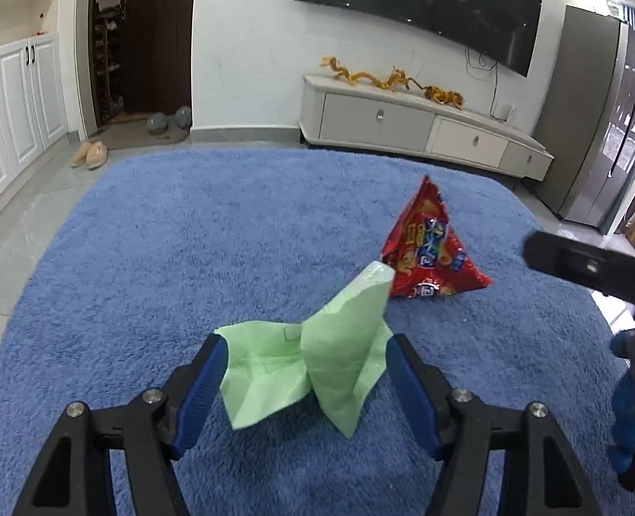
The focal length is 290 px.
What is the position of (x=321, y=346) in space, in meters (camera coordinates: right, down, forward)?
(0.002, 0.035, 0.110)

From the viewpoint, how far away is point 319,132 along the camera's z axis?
48.84 inches

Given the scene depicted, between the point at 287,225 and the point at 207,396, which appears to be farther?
the point at 287,225

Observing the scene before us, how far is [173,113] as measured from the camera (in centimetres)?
186.6

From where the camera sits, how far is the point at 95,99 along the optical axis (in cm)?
147.4

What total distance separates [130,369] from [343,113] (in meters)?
1.304

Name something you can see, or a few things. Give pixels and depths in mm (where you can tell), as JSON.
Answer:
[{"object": "blue rug", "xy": [218, 237], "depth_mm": 211}, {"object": "white TV cabinet", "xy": [424, 130], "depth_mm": 1306}, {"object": "grey fridge", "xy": [592, 134]}, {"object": "crumpled green paper", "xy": [312, 363], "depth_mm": 112}, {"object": "red snack bag", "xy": [429, 251], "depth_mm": 179}]

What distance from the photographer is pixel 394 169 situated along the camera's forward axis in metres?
0.340

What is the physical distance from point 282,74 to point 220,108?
1.234 ft

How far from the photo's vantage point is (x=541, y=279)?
23.4 centimetres

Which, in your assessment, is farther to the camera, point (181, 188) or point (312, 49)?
point (312, 49)

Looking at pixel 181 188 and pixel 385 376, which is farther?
pixel 181 188

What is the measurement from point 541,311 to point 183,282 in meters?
0.298

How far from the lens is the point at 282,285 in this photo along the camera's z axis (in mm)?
188

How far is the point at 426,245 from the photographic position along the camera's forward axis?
0.583 feet

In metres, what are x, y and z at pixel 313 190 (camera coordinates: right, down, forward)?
(-0.004, -0.066, 0.277)

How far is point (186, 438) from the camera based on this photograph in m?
0.063

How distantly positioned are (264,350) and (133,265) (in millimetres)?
125
